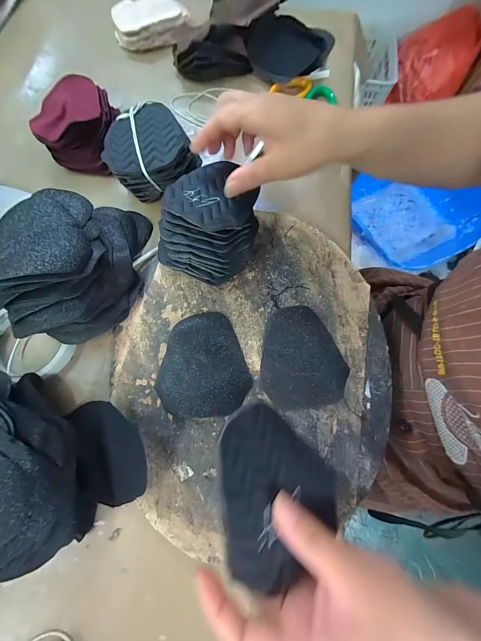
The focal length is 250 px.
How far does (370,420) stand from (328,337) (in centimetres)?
9.0

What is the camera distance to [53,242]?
220 millimetres

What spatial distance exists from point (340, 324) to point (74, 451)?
0.284 m

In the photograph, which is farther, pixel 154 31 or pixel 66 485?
pixel 154 31

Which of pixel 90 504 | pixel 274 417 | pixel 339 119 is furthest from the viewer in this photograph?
pixel 90 504

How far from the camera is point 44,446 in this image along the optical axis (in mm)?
197

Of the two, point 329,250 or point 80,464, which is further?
point 329,250

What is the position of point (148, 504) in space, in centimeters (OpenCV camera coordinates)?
(-8.3, 16.6, 22.1)

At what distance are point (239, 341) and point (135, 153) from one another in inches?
9.29

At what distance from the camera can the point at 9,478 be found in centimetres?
17.7

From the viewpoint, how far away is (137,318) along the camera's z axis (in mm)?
269

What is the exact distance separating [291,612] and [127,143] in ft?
1.379

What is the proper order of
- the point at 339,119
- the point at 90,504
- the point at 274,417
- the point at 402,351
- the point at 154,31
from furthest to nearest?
the point at 154,31 > the point at 402,351 > the point at 90,504 > the point at 339,119 > the point at 274,417

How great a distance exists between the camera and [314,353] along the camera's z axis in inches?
10.22

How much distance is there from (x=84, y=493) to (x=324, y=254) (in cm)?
34.9

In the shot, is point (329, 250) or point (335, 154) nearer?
point (335, 154)

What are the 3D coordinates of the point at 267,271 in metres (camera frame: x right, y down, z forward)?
(0.032, -0.057, 0.287)

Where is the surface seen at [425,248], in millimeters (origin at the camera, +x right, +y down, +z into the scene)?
(803, -312, 1066)

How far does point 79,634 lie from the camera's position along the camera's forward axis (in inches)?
8.27

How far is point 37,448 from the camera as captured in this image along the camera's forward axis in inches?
7.55

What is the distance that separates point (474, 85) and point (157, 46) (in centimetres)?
130.9

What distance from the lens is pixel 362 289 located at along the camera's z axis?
28.2 cm

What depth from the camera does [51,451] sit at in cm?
20.0
